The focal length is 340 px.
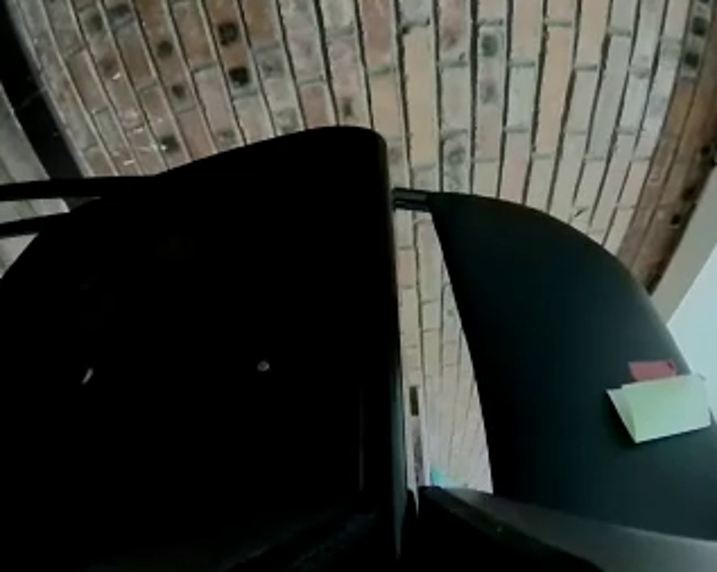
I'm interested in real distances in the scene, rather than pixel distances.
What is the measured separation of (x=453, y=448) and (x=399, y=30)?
161.6cm

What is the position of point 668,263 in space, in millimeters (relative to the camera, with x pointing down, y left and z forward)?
(-83, -821, 705)

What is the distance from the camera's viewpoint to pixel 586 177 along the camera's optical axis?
1.929 ft

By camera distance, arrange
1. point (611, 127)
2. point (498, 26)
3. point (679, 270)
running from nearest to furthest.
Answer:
point (498, 26) < point (611, 127) < point (679, 270)

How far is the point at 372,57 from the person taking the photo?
0.488 metres

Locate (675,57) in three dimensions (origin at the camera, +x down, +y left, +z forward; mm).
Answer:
(-430, -538, 404)

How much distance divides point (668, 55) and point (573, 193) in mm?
322

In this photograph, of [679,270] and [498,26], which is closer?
[498,26]

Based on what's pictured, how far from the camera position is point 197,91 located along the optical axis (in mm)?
525

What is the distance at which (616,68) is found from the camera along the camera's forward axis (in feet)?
1.461

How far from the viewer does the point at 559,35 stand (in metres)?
0.430

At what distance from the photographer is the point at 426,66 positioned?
49.1 cm

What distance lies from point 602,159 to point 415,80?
1.292 ft

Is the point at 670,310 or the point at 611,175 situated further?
the point at 670,310

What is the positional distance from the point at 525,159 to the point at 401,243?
29.8cm

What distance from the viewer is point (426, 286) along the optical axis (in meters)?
0.802

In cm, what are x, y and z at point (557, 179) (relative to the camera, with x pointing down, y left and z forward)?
(-21.9, -38.4, 59.8)

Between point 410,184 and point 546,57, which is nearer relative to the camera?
point 546,57

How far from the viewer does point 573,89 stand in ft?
1.587

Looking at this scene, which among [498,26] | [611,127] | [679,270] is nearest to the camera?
[498,26]

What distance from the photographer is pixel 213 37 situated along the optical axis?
0.468 metres

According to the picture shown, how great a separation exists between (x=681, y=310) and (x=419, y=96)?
2.597ft

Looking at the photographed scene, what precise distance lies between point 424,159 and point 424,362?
24.79 inches
